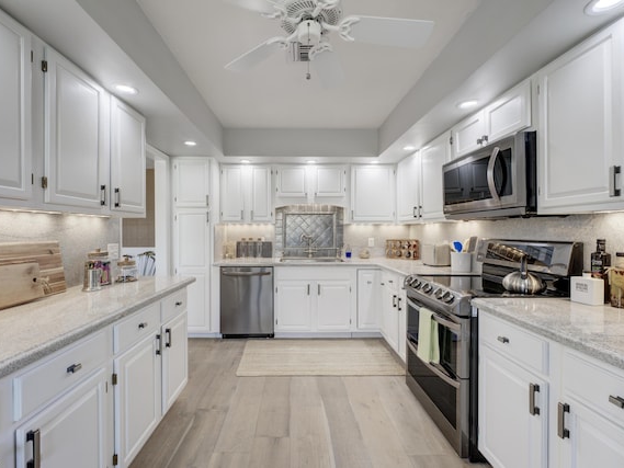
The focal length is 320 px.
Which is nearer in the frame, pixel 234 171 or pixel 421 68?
pixel 421 68

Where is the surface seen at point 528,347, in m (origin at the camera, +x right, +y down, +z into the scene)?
(0.96, 0.51, 1.46)

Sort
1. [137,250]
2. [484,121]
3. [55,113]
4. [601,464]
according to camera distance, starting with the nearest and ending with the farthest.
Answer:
[601,464] → [55,113] → [484,121] → [137,250]

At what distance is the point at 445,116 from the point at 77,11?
246 cm

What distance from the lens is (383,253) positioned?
4.65m

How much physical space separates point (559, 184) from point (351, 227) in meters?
2.97

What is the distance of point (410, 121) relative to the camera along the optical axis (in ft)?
9.60

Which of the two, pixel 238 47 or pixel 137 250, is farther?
pixel 137 250

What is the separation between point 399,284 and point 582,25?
229cm

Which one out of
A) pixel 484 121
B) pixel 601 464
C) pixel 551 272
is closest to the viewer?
pixel 601 464

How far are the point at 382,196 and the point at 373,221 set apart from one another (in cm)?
36

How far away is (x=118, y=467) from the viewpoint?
59.5 inches

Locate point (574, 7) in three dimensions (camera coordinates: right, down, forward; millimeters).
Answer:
(1085, -942, 1367)

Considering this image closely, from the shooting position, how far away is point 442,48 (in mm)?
2293

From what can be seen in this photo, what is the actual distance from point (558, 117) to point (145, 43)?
2.35 m

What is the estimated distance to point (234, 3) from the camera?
137 cm

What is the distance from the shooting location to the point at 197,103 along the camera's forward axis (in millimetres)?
2927

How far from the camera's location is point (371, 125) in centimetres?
395

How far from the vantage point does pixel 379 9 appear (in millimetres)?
1882

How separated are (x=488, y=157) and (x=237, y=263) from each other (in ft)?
9.36

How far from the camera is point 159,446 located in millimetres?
1972

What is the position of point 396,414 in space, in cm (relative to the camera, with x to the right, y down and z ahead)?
(62, 134, 239)

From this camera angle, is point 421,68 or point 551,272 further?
point 421,68
